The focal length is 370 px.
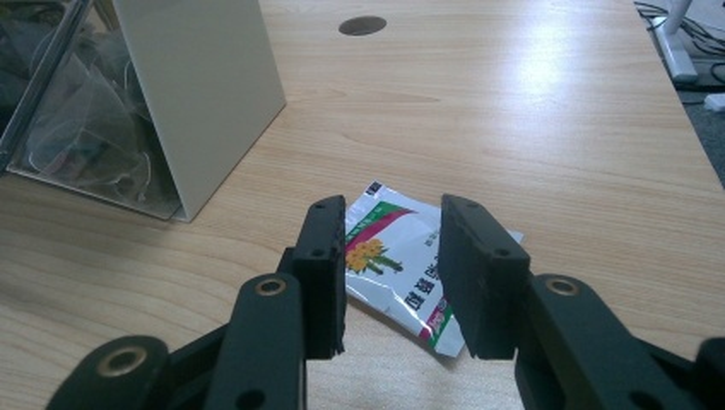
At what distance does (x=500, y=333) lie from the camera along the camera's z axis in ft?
0.249

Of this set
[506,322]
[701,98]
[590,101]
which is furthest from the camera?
[701,98]

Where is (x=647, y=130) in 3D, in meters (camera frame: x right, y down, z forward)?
(0.173, -0.045, 0.224)

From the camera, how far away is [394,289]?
0.520ft

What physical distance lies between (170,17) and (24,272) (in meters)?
0.159

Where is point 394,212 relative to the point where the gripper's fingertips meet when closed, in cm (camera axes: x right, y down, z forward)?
(0.8, -0.2, 8.3)

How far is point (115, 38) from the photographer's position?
16.4 centimetres

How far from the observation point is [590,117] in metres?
0.238

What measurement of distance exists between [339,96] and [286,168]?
88 millimetres

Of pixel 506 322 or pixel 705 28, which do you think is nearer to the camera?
pixel 506 322

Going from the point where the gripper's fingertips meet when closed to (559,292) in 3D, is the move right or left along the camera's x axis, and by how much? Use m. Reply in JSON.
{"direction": "right", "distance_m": 0.027}

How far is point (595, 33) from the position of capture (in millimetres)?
314

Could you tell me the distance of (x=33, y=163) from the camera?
0.473 ft

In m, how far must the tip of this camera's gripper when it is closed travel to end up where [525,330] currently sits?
0.050

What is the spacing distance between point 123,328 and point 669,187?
0.279m

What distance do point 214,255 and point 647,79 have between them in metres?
0.309

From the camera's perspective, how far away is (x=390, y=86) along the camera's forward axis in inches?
11.50

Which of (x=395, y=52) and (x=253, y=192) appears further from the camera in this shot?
(x=395, y=52)

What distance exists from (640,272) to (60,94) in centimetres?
25.8

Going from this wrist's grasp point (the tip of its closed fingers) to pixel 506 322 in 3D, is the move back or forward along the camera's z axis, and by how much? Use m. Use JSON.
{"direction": "back", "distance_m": 0.038}

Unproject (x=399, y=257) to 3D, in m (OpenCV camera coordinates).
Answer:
(0.017, 0.024, 0.169)

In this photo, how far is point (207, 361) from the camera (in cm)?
6.2

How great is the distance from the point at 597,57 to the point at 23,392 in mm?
402

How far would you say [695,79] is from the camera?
131.7 cm

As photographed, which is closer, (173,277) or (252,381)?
(252,381)

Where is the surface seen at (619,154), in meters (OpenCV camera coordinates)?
(0.148, -0.029, 0.212)

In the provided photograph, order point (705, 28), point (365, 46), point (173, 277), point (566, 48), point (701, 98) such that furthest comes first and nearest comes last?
point (705, 28), point (701, 98), point (365, 46), point (566, 48), point (173, 277)
